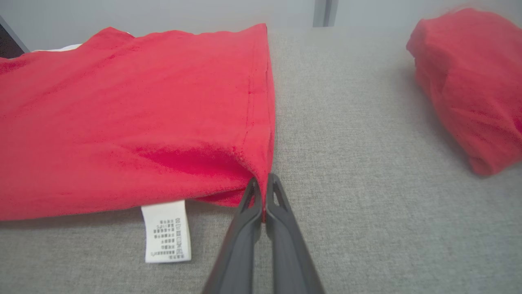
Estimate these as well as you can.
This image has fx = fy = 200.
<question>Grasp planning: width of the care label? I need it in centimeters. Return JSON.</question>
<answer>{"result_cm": 2.4}</answer>
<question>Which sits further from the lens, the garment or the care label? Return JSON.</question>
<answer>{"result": "garment"}</answer>
